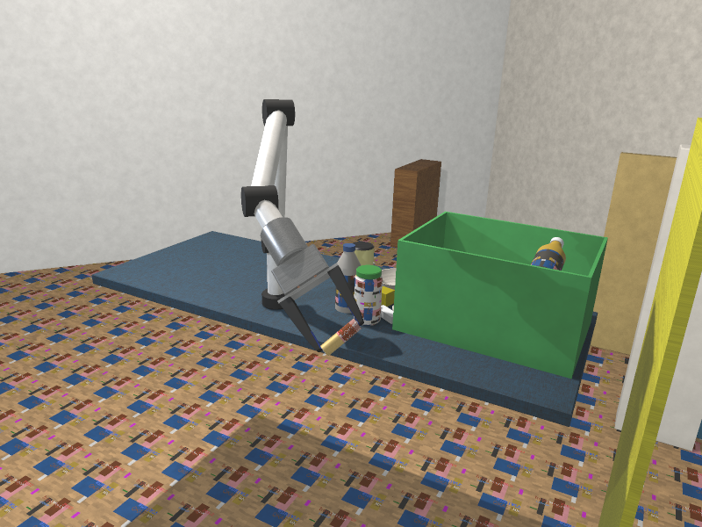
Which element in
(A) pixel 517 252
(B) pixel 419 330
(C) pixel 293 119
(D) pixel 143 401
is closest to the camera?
(C) pixel 293 119

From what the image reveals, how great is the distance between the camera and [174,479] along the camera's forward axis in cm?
204.4

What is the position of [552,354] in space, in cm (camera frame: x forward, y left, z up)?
(111.2, -40.9, -18.4)

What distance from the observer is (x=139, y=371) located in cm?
272.9

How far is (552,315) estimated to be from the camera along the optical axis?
1089 millimetres

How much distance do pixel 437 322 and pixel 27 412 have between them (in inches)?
80.80

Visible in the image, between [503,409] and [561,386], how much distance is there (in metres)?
1.526

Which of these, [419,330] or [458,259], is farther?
[419,330]

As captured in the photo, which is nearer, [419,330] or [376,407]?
[419,330]

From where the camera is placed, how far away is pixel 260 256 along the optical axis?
173.2cm

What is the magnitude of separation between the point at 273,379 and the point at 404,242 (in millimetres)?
1692

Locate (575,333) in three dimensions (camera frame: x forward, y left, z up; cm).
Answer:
(107.7, -44.0, -13.7)

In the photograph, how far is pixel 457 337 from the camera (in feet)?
3.964

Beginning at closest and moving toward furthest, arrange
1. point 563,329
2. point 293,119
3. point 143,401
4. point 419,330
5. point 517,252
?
point 563,329
point 293,119
point 419,330
point 517,252
point 143,401

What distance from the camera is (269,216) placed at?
38.73 inches

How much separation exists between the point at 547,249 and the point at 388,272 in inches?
18.92

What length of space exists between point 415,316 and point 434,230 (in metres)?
0.261

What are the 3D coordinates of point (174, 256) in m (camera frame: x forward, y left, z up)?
(1.702, 0.549, 0.020)

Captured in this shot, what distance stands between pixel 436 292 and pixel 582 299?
11.68 inches

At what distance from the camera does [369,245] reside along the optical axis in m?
1.479

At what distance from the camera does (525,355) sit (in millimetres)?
1142

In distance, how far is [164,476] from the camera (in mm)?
2056

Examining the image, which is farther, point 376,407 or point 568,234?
point 376,407
